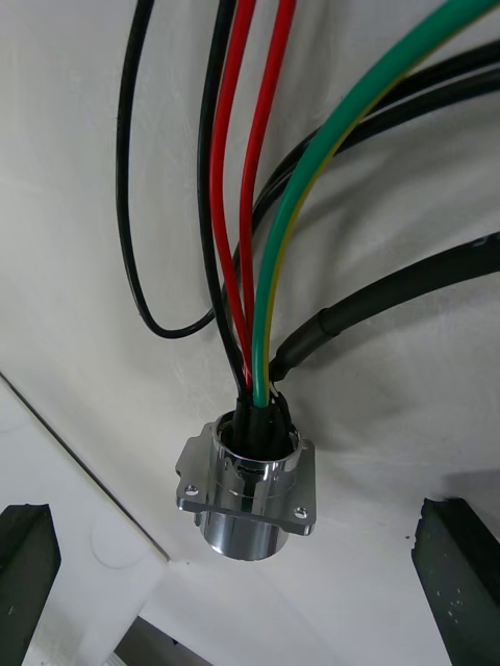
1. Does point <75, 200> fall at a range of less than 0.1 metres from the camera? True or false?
False
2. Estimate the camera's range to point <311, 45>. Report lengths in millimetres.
Approx. 86 millimetres
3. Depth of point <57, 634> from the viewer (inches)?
Approx. 10.7 inches
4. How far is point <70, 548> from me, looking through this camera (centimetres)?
Approx. 29.8 centimetres
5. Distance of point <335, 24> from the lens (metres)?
Approx. 0.081 metres
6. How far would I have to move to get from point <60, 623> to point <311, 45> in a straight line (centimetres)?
Approx. 35.3 centimetres
